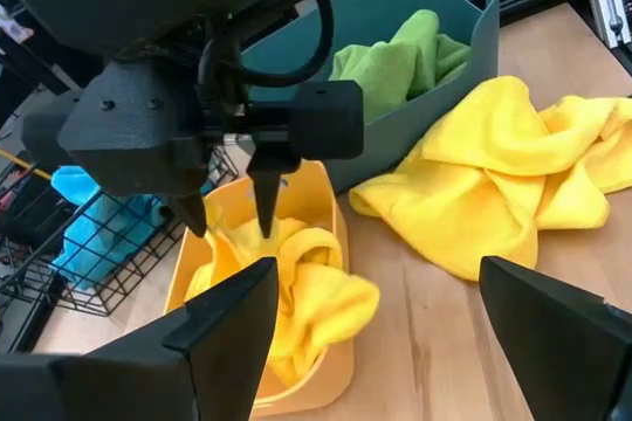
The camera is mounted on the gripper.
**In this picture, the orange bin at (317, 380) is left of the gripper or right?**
left

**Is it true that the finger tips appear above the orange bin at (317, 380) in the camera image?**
yes

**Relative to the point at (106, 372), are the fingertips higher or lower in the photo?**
higher

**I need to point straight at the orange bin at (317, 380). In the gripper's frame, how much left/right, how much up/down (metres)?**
0.029 m to the left, 0.139 m down

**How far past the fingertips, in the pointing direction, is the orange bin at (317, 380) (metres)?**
0.106 m

